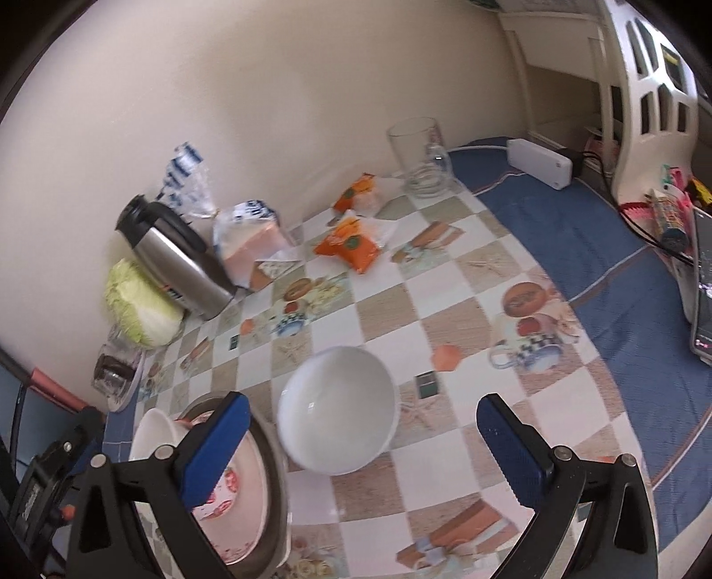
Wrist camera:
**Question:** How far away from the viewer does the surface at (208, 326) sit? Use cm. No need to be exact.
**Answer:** 47 cm.

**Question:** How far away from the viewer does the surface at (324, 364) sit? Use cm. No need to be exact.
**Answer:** 26 cm.

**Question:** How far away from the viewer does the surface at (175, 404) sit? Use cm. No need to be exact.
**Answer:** 40 cm.

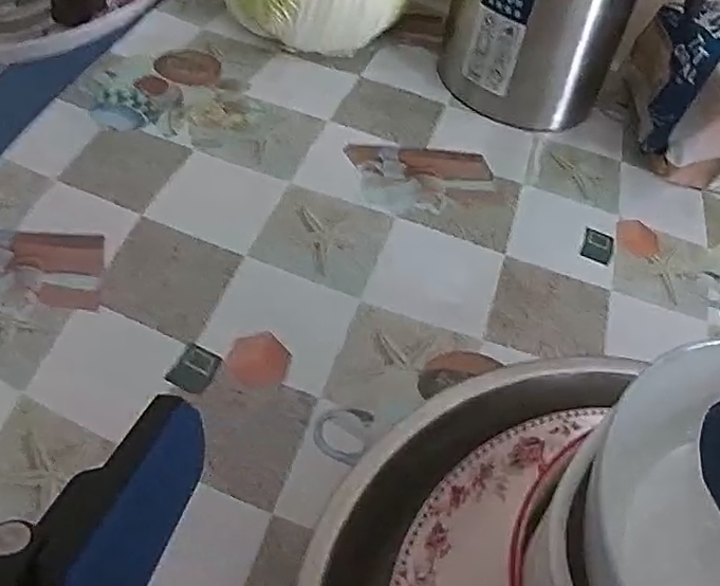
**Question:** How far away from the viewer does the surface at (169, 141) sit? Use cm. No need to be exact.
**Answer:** 39 cm.

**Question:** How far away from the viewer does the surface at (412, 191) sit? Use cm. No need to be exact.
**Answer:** 39 cm.

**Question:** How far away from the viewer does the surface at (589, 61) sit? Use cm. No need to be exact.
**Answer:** 41 cm.

